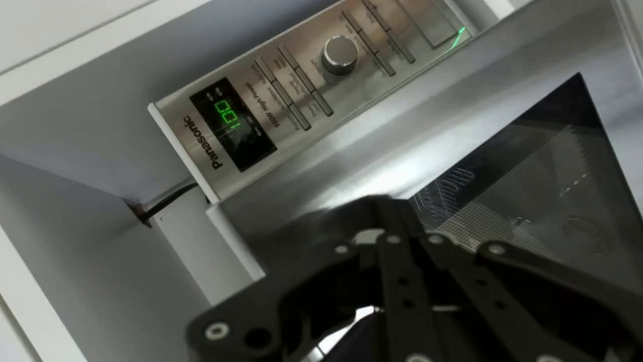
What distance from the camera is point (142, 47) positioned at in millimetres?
276

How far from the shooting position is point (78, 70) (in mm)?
258

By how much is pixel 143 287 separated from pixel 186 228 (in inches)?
8.72

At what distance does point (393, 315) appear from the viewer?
84mm

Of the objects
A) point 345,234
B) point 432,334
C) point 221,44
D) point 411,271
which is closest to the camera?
point 432,334

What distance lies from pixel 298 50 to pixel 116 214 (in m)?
0.30

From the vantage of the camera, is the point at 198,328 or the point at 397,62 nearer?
the point at 198,328

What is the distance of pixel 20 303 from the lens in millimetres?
216

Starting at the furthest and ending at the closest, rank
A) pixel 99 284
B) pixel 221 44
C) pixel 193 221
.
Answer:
pixel 193 221 → pixel 221 44 → pixel 99 284

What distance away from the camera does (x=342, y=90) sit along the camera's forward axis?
0.931 feet

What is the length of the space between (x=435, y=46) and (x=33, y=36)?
29.7 cm

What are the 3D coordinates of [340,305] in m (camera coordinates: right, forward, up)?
(0.005, 0.123, -0.041)

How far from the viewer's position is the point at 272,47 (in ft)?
0.93

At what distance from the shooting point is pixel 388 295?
0.09 meters

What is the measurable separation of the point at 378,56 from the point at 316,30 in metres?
0.05

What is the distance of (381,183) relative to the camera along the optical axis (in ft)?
0.66

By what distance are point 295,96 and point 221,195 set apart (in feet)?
0.30

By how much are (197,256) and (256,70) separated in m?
0.40

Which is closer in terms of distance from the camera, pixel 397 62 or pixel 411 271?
pixel 411 271

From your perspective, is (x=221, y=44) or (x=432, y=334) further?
(x=221, y=44)

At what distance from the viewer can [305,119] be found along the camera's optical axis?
0.896ft

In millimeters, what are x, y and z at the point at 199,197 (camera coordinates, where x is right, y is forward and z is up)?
(-202, 593, -24)

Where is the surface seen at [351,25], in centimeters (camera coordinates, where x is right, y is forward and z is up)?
(2.2, 29.8, 12.7)
